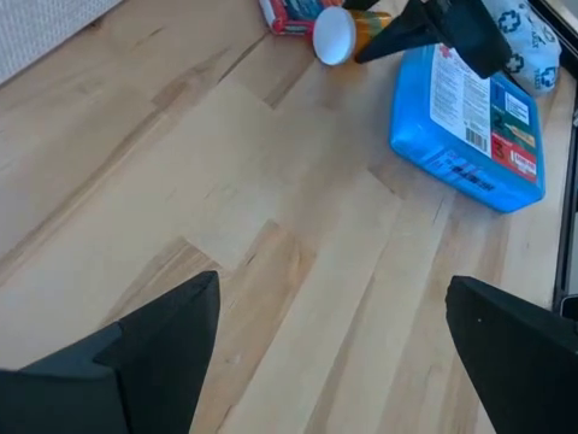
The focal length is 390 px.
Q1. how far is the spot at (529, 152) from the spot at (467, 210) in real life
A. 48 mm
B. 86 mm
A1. B.

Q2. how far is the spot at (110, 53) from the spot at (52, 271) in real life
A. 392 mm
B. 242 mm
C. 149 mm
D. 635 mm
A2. C.

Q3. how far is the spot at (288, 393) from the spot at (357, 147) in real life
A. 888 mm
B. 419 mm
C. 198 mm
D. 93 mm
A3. C.

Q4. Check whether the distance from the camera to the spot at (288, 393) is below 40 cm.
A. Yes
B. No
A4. A.

